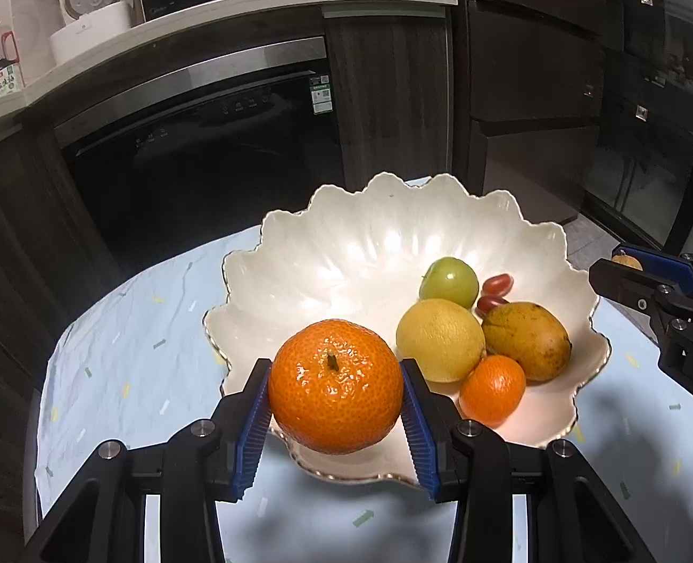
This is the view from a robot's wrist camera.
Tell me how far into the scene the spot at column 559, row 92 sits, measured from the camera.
72.3 cm.

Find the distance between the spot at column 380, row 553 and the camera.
14.3 cm, roughly.

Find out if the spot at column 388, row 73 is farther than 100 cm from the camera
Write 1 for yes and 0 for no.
0

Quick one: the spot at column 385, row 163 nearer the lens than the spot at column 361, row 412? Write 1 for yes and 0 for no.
0

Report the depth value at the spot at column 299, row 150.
I'd say 68.0 cm.

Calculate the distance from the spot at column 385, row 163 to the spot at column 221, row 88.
About 44.0 cm apart.

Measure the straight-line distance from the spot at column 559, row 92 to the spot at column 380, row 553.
Straight line: 113.5 cm.

